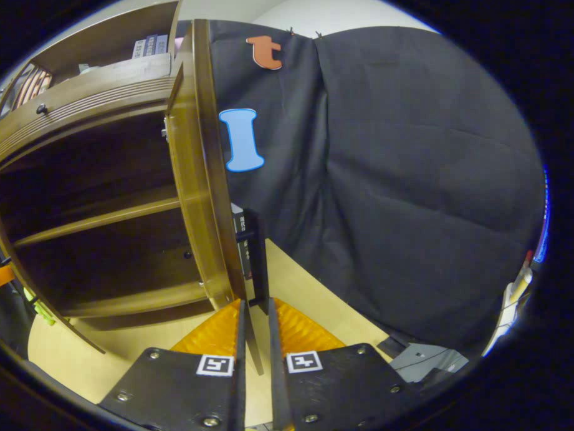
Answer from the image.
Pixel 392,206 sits 29in from the camera.
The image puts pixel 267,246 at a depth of 34in.
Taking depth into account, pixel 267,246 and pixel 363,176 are 21in apart.
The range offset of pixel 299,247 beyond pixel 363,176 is 10in.
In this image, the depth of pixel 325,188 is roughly 39in.
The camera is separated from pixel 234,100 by 27in.
